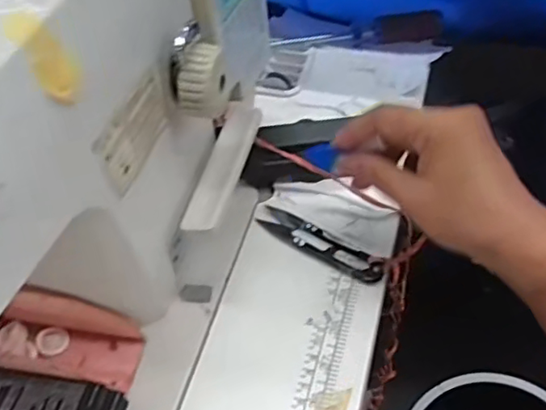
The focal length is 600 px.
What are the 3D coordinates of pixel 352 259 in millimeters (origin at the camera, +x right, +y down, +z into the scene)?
(56, 38, 412)

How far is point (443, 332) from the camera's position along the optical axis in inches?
41.34

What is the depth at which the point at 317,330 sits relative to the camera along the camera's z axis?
38.5 cm

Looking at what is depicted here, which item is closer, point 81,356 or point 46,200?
point 46,200

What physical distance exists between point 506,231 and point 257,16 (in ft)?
0.747

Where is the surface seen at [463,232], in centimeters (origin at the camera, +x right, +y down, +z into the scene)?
(10.9, 1.6, 33.6)

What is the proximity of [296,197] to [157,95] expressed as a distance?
0.513 feet

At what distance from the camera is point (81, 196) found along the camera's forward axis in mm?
285

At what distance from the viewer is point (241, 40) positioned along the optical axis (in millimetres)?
417

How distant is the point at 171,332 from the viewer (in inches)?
15.47

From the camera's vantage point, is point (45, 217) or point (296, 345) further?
point (296, 345)

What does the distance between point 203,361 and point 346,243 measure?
12.8 cm

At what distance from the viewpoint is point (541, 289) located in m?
0.335

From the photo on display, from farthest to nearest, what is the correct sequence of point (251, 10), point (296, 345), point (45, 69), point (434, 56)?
point (434, 56) > point (251, 10) > point (296, 345) > point (45, 69)

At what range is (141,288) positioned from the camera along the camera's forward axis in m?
0.366

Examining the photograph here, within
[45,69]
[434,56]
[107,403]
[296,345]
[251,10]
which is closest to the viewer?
[45,69]

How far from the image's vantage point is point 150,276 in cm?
37.0

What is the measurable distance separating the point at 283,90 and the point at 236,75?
4.32 inches

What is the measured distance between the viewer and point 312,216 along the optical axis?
0.443 metres

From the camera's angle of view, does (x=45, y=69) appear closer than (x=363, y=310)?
Yes

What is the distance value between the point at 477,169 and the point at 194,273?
0.662ft

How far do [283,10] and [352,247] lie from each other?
0.283 metres

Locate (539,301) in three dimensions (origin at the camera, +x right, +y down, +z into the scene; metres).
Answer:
(0.157, 0.057, 0.340)
